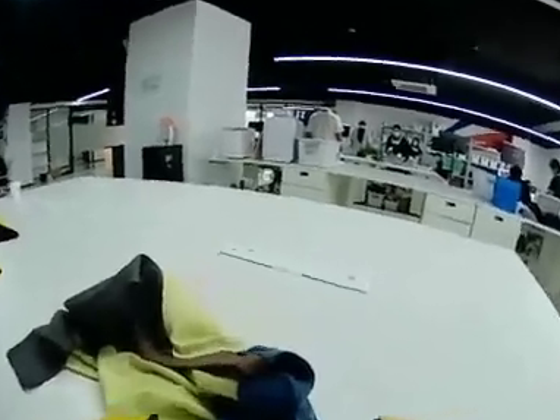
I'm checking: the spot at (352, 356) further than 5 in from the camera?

yes

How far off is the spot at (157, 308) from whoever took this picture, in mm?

279 mm

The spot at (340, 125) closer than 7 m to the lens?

yes

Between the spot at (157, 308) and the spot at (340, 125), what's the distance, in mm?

4139 mm

